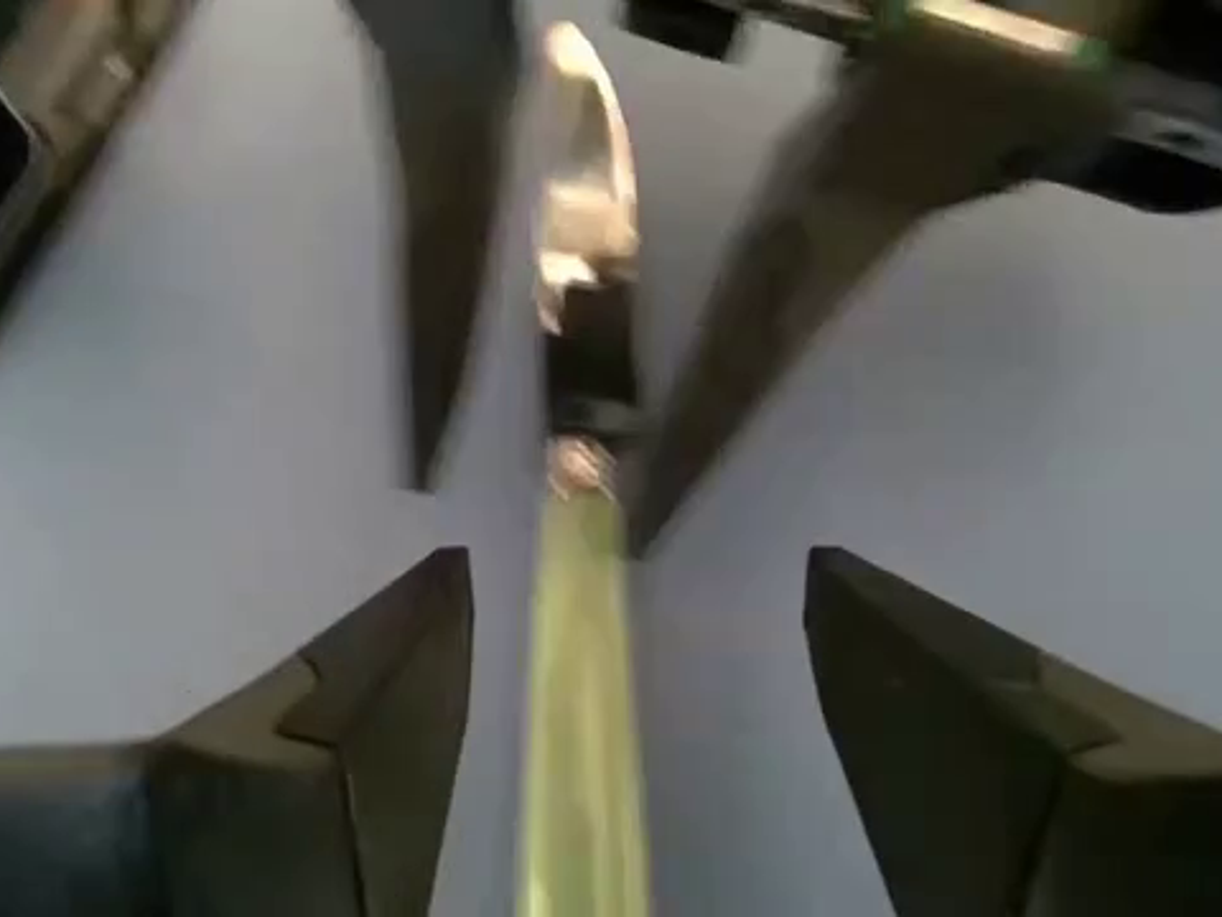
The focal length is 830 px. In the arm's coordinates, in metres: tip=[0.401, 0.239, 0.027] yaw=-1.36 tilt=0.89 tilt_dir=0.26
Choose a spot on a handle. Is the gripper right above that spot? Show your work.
Handle: pixel (584, 648)
Spot straight below the gripper: (631, 656)
Offset right in the image ≈ -0.007 m
Offset up in the image ≈ 0.000 m
Image right, in the arm's axes = (cos(yaw), sin(yaw)) = (cos(-1.36), sin(-1.36)) = (0.209, -0.978)
Image up, in the arm's axes = (-sin(yaw), cos(yaw)) = (0.978, 0.209)
Move = offset right × image right + offset up × image up = -0.007 × (0.209, -0.978) + 0.000 × (0.978, 0.209) = (-0.001, 0.007) m
New position = tip + move = (0.401, 0.239) + (-0.001, 0.007) = (0.400, 0.246) m
Length of the move = √((-0.001)² + 0.007²) = 0.007 m
Lined up (within 0.02 m)? 0.007 < 0.02, so yes
